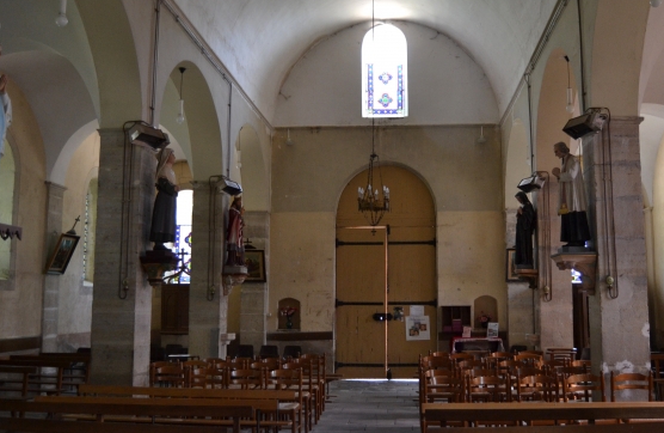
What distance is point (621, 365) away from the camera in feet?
27.4

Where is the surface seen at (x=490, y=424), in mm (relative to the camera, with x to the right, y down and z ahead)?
(1506, 1971, 6883)

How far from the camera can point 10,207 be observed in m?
13.9

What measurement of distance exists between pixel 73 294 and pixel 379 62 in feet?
29.6

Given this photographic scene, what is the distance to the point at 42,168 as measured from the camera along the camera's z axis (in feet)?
48.2

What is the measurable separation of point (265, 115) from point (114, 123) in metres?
8.03

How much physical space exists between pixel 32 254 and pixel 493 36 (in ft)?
33.8

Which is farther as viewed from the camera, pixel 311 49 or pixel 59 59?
pixel 311 49

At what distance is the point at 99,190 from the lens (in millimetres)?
9307

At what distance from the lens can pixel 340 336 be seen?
58.9 feet

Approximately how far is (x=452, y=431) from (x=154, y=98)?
6.96 meters

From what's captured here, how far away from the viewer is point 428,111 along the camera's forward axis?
17870 mm

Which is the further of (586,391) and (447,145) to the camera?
(447,145)

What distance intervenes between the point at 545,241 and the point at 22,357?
28.2 feet

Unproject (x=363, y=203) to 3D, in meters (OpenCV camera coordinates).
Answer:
(0.62, -0.24, 14.17)

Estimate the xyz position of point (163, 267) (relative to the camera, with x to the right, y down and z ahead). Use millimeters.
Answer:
(-2114, 636, 9196)

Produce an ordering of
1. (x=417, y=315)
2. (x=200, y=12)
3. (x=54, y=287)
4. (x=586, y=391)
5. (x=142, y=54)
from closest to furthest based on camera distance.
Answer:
(x=586, y=391) < (x=142, y=54) < (x=200, y=12) < (x=54, y=287) < (x=417, y=315)

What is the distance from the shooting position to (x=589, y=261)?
8.57 m

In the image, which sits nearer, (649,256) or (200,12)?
(200,12)

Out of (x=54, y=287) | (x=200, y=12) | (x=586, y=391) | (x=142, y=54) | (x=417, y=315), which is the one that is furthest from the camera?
(x=417, y=315)

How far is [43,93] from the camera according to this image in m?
14.1

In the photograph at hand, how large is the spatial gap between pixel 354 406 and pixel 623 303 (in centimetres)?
513

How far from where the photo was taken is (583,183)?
904 cm
